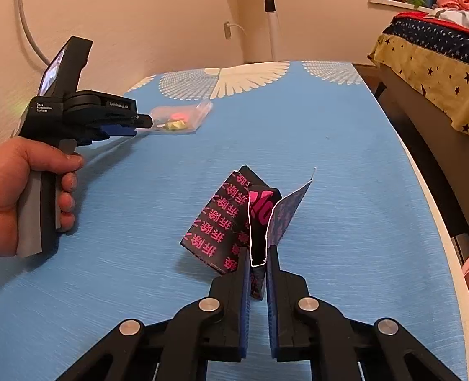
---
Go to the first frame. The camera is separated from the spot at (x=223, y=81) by four hundred twenty-nine millimetres.
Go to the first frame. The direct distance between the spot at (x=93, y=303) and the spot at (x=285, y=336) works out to one hundred forty-seven millimetres.
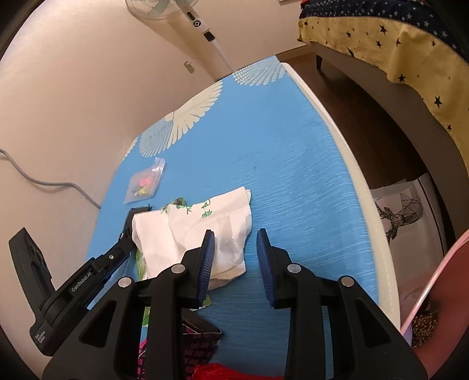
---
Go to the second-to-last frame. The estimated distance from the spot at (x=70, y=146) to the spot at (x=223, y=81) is three hundred millimetres.
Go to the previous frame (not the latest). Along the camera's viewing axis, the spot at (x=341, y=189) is one hundred ninety-two millimetres out.
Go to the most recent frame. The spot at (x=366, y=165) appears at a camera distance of four hundred nineteen millimetres.
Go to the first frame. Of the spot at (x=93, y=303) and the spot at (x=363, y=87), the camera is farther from the spot at (x=363, y=87).
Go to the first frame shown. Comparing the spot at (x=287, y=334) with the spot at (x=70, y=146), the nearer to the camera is the spot at (x=287, y=334).
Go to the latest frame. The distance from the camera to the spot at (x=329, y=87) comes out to six hundred seventy-two millimetres.
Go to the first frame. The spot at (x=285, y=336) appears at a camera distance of sixty-five millimetres.
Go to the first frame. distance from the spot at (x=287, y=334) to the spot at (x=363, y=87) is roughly three hundred sixty-one millimetres
